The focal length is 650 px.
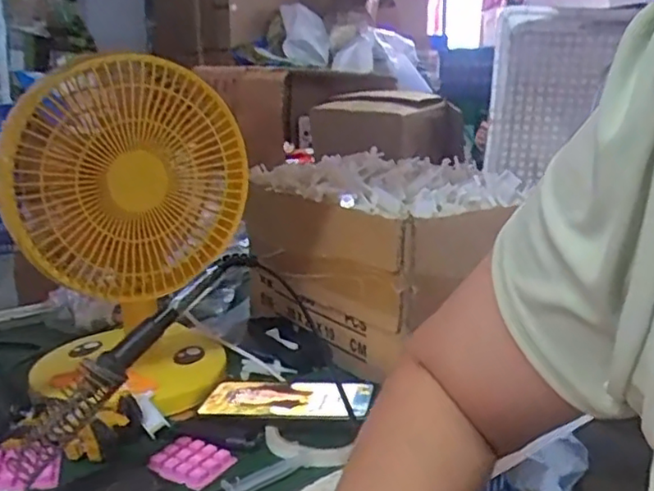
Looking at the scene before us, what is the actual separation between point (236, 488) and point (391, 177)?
1.295 feet

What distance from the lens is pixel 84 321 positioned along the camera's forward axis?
79.3 cm

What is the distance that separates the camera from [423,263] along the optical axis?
0.606 metres

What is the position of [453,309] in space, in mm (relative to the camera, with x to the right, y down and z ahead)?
(78, 39, 397)

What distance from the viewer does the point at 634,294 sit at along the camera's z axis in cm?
24.1

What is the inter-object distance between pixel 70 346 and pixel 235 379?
7.36 inches

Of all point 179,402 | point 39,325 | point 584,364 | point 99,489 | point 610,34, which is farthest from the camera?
point 610,34

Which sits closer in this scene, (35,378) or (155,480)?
(155,480)

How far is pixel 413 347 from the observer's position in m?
0.419

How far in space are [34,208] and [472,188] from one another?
465 millimetres

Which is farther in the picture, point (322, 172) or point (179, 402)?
point (322, 172)

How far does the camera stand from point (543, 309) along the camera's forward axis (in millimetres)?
297

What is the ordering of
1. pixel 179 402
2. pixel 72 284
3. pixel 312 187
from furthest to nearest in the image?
pixel 312 187
pixel 179 402
pixel 72 284

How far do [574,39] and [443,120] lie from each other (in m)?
0.342

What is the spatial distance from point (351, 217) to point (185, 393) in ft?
0.780

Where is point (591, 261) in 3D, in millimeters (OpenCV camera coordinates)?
(107, 7, 260)

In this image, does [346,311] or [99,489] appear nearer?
[99,489]

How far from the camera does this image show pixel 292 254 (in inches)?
30.84

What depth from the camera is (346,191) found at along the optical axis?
67.7cm

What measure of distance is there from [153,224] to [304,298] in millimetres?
199

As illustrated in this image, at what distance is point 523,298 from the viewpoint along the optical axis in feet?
1.014

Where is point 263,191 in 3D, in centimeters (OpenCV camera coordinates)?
(-7.2, -6.2, 74.3)

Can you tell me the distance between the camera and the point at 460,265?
624 mm
